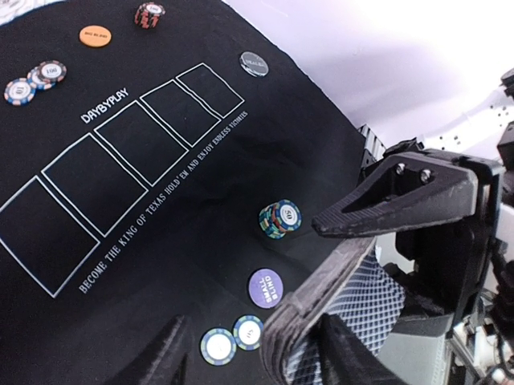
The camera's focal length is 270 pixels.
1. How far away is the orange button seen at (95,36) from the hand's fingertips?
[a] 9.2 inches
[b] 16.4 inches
[b] 16.4 inches
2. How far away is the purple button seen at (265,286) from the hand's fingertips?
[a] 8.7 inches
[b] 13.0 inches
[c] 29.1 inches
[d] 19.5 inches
[a] 8.7 inches
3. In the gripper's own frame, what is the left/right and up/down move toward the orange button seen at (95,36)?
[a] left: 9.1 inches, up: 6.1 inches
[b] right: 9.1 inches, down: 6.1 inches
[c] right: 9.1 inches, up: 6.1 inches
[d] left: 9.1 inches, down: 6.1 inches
[a] left: 9.1 inches, up: 6.1 inches
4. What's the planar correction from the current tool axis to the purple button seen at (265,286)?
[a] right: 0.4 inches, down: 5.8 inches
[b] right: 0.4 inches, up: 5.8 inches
[a] right: 0.4 inches, down: 5.8 inches
